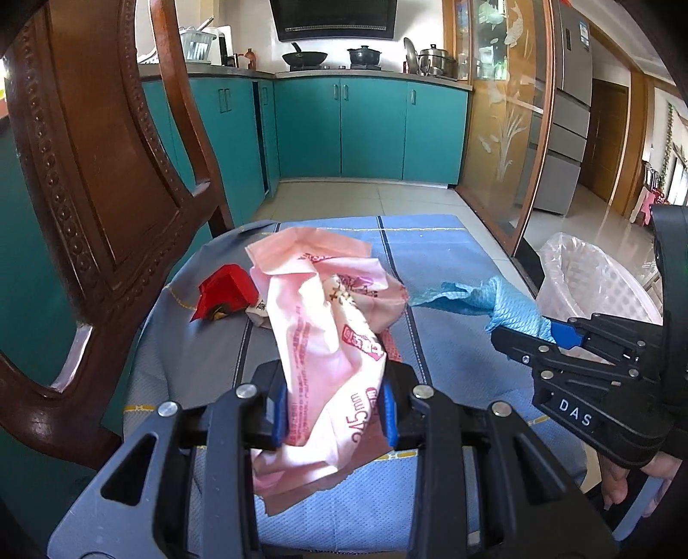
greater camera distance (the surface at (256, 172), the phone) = no phone in this image
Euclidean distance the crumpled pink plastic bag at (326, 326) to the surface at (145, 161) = 26.4 cm
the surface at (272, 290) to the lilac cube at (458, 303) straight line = lilac cube not found
